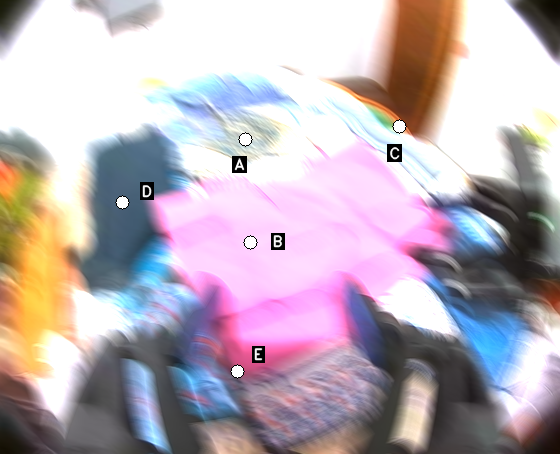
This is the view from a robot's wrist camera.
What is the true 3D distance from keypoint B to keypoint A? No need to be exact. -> About 0.28 m
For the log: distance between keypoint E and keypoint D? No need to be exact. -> About 0.33 m
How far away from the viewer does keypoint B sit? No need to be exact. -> About 0.17 m
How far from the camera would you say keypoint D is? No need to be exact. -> About 0.29 m
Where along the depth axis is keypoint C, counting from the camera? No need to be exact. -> About 0.43 m
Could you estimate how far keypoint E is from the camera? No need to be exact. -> About 0.11 m
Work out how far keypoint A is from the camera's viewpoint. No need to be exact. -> About 0.38 m
